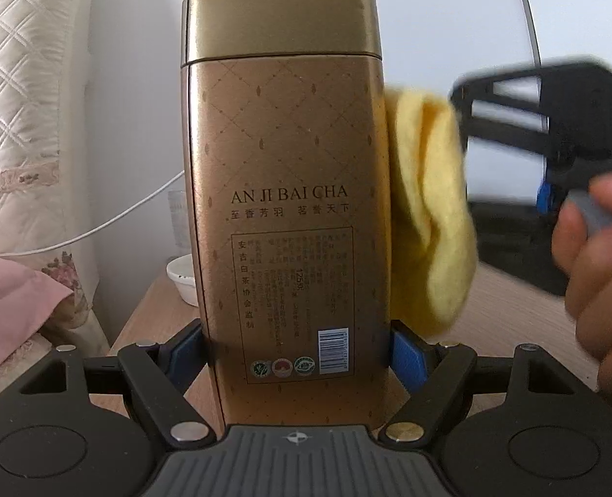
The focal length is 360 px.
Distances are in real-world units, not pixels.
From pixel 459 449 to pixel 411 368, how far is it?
5.4 cm

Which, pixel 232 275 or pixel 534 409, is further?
pixel 232 275

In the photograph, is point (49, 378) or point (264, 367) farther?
point (264, 367)

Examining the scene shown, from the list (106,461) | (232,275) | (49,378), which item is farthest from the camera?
(232,275)

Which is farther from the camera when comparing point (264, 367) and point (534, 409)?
point (264, 367)

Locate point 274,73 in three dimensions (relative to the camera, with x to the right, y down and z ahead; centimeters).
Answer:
(-1.0, -5.2, 10.1)

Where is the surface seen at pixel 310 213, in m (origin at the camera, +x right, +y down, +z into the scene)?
(0.001, -0.010, 0.110)

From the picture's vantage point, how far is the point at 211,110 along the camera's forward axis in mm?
102

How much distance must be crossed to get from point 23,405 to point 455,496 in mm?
85

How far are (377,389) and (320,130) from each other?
0.089 meters

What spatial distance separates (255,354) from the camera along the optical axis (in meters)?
0.116

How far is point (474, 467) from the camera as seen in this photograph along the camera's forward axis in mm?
49

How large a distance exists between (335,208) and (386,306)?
0.037 meters

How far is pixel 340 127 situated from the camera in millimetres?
106

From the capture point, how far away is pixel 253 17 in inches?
3.82

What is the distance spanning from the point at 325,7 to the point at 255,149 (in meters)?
0.052

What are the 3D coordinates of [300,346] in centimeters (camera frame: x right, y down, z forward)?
(-0.2, 3.2, 11.7)

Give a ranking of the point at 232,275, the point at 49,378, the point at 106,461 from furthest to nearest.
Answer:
the point at 232,275, the point at 49,378, the point at 106,461

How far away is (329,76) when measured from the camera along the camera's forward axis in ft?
0.337

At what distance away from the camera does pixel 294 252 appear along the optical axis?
0.365 ft

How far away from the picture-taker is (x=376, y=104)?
0.353 ft

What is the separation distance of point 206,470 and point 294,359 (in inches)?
2.67

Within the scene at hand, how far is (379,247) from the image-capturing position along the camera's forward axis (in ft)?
0.377
